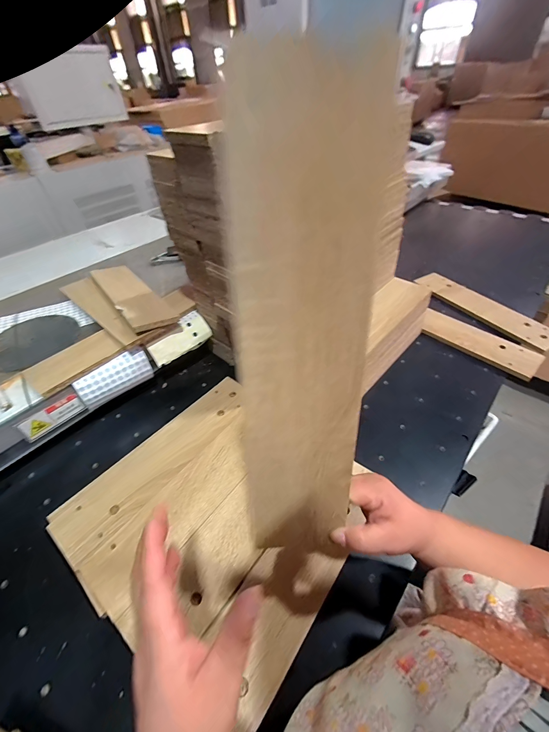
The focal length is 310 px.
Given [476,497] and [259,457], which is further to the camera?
[476,497]

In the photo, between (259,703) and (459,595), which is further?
(259,703)

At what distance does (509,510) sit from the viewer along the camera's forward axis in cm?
136.5

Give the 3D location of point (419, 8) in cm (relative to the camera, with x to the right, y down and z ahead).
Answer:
(43.6, -107.8, 92.2)

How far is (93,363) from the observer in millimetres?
562

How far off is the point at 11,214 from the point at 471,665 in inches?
99.20

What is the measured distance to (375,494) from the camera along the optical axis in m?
0.303

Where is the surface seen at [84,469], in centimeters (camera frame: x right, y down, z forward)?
(-34.0, 18.5, 54.7)

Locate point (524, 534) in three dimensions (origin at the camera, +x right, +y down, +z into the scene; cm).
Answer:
(105.8, 71.2, 129.6)

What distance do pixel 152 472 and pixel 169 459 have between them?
31 mm

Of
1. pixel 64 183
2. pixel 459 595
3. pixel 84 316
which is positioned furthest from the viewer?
pixel 64 183

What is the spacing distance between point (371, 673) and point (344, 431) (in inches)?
6.72

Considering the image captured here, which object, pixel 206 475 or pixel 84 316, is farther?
pixel 84 316

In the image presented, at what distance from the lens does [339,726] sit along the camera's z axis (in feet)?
0.649

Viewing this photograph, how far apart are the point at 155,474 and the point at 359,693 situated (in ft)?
1.273

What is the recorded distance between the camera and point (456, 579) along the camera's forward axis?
0.835 feet

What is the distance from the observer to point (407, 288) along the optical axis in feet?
2.168

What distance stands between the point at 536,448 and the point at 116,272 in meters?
1.963

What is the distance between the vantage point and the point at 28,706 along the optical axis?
341mm

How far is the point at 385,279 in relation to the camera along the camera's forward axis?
0.700 m

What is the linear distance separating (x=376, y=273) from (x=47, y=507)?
0.763 metres

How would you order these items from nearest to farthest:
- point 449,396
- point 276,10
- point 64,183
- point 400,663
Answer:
1. point 400,663
2. point 449,396
3. point 276,10
4. point 64,183

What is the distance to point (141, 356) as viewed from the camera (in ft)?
1.981
